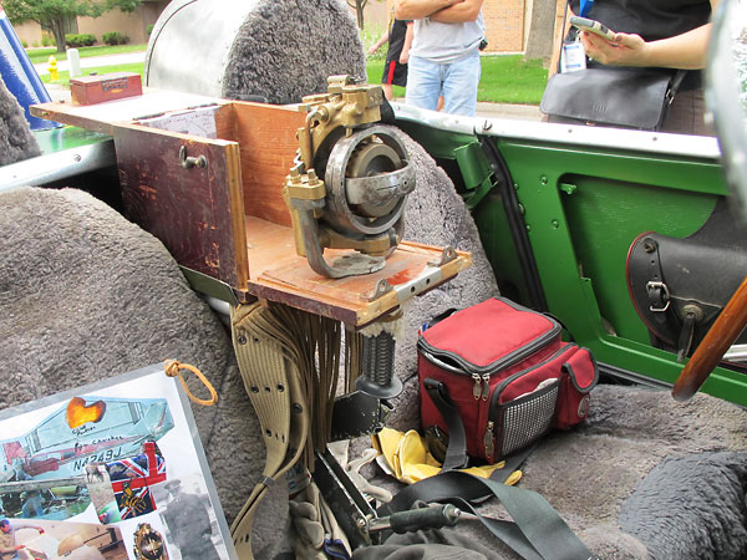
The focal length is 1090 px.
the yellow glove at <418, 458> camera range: 1.56 m
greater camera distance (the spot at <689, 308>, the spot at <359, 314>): the spot at <689, 308>
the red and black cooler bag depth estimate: 1.52 m
